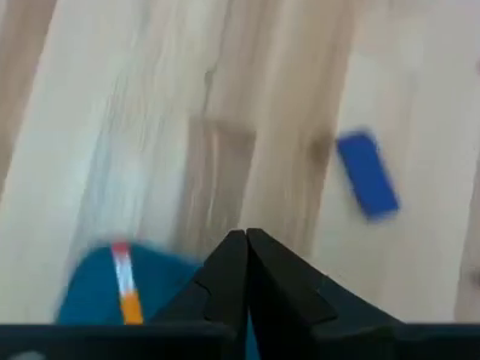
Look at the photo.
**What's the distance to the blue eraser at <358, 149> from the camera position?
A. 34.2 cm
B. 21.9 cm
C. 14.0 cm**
B.

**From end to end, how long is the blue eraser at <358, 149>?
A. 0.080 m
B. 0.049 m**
B.

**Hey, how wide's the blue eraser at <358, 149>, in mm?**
21 mm

